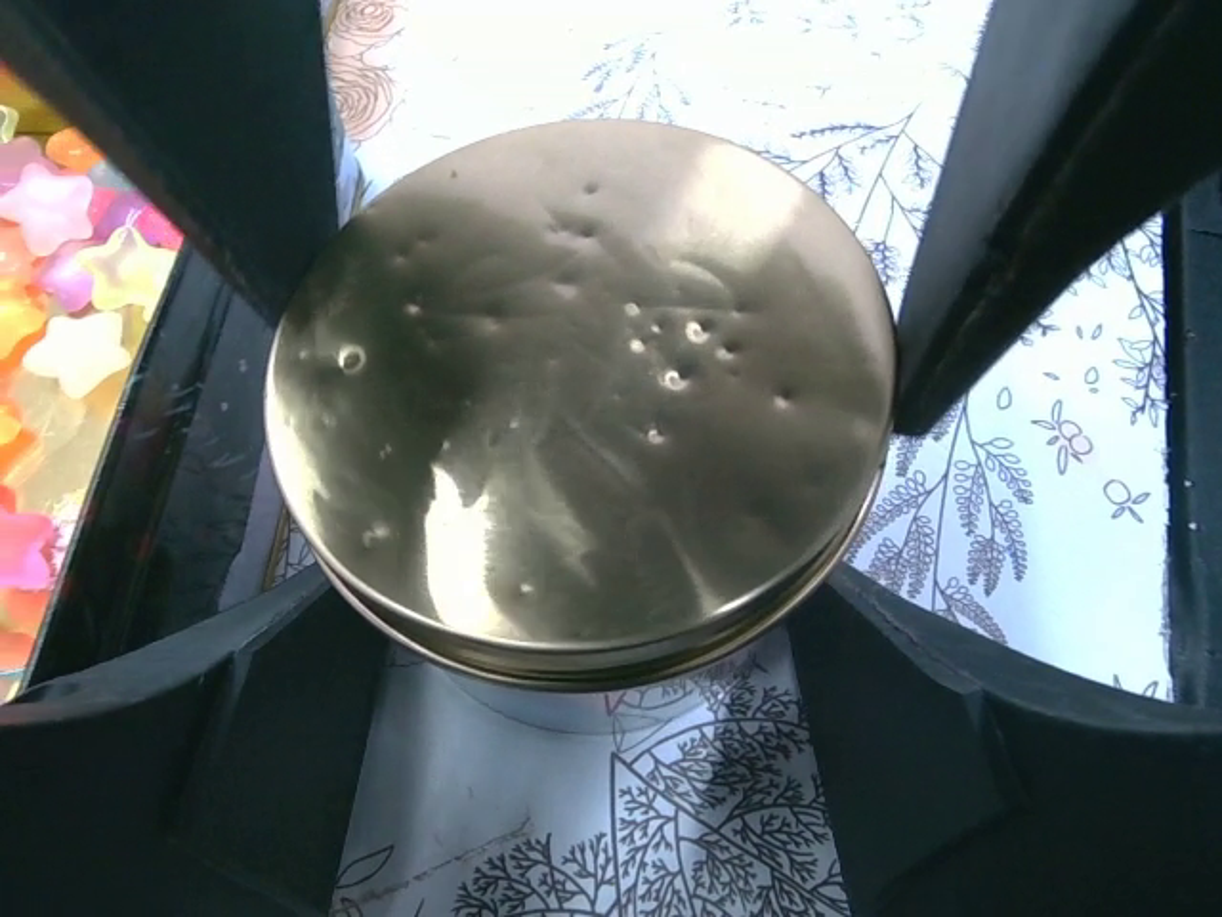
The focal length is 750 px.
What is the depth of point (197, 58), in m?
0.081
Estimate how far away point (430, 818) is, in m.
0.132
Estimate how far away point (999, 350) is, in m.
0.076
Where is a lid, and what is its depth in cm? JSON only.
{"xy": [583, 373], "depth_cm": 9.4}
